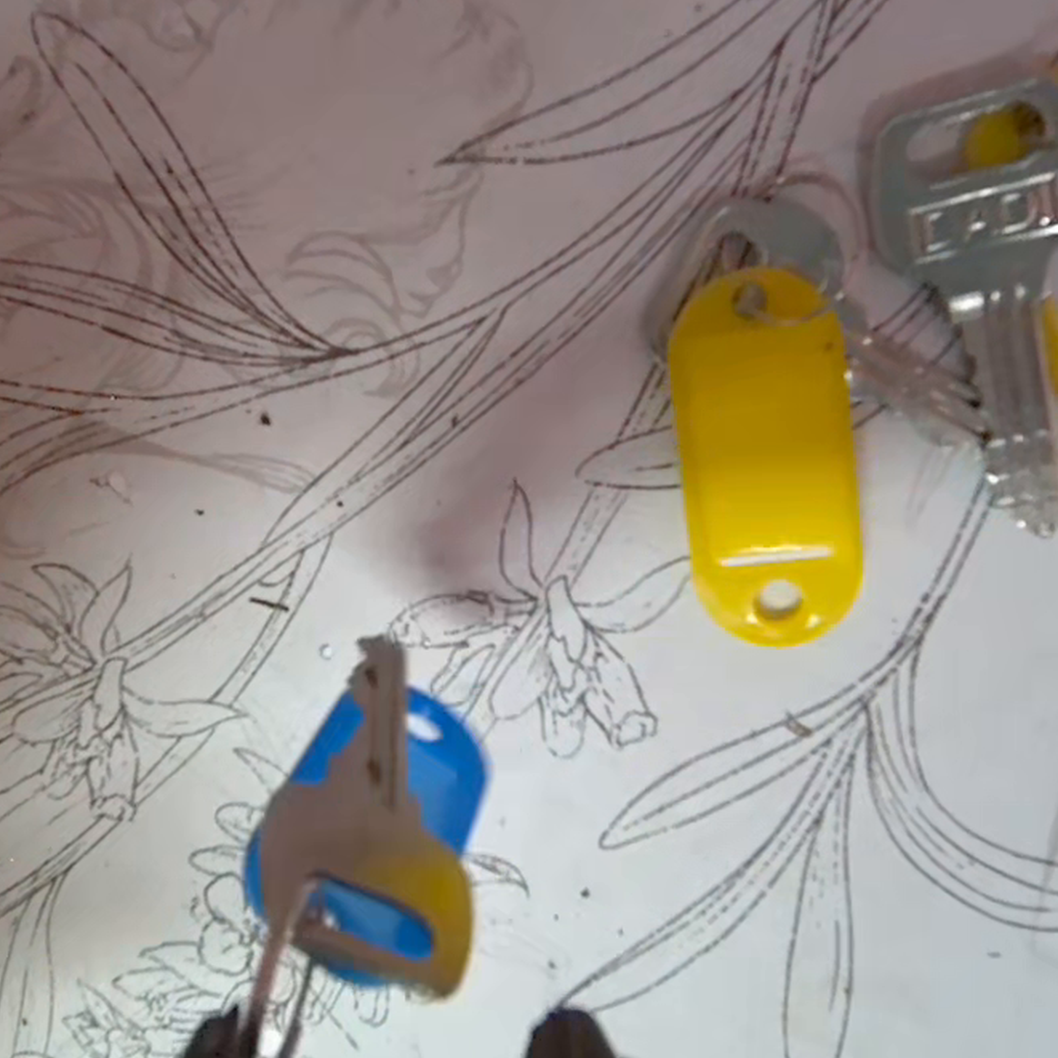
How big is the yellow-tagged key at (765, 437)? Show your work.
Actual size ≈ 4.8 cm
Opposite edges: (747, 270), (789, 644)
Size in pixels = √((789 − 747)² + (644 − 270)²) = 376 px
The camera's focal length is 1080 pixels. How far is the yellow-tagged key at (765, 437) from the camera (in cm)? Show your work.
Distance from the camera = focal length × actual size ÷ size in pixels = 1080 × 4.8 ÷ 376 = 13.8 cm
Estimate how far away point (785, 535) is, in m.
0.146
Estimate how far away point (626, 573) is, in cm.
15.5
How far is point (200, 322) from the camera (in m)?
0.161
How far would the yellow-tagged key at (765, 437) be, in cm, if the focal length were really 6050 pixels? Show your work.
Distance from the camera = focal length × actual size ÷ size in pixels = 6050 × 4.8 ÷ 376 = 77.2 cm
